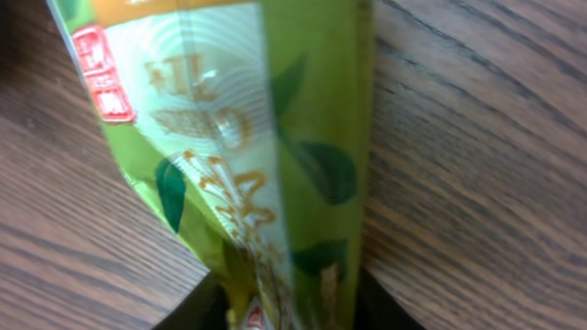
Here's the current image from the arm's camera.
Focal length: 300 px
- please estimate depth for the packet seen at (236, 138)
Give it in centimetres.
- 7.0 cm
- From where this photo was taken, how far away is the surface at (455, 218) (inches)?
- 3.7 in
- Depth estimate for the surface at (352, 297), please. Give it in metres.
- 0.081 m
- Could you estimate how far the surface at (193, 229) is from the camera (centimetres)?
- 8.5 cm
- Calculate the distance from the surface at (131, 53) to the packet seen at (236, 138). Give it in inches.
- 1.2 in
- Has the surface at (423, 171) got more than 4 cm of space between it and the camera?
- Yes
